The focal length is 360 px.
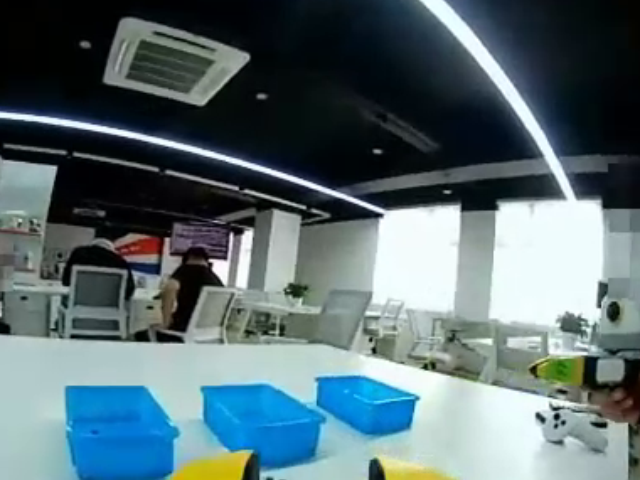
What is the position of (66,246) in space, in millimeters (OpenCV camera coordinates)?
(-3674, -45, 4252)

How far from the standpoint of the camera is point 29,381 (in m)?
0.439

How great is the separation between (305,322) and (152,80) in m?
3.110

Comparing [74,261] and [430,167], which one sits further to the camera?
[430,167]

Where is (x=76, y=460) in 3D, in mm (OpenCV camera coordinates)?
(-240, 206, 237)

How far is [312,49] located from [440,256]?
3384mm

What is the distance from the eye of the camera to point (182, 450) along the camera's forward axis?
360 millimetres

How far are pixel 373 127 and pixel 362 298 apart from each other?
2293 mm

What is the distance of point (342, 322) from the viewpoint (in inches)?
70.79

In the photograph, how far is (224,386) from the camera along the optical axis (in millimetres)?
501

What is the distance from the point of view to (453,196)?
483.9 centimetres

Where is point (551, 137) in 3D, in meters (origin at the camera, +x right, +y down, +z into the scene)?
(2.335, -1.134, 2.969)

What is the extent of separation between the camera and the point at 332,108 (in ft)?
10.538

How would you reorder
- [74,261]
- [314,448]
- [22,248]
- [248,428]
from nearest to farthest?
[248,428]
[314,448]
[74,261]
[22,248]

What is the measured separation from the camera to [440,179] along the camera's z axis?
173.78 inches

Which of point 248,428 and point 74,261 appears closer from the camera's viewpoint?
point 248,428

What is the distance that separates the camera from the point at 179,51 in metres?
2.072

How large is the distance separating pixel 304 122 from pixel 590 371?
11.566 ft

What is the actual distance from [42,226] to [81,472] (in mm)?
3885

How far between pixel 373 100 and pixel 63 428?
317.7cm

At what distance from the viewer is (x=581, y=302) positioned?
347.5 cm

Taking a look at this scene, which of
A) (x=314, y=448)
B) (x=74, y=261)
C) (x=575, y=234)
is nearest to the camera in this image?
(x=314, y=448)

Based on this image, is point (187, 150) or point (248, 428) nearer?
point (248, 428)
